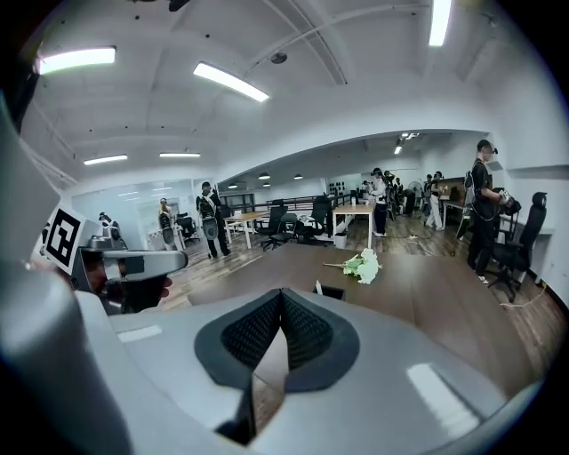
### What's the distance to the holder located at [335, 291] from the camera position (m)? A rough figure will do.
0.33 metres

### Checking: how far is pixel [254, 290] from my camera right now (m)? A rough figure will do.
0.55 metres

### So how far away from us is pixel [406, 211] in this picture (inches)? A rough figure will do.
157 inches

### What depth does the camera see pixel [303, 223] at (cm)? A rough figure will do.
269 centimetres

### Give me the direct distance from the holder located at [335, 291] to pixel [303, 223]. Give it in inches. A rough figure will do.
94 inches

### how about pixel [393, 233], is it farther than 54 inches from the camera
yes

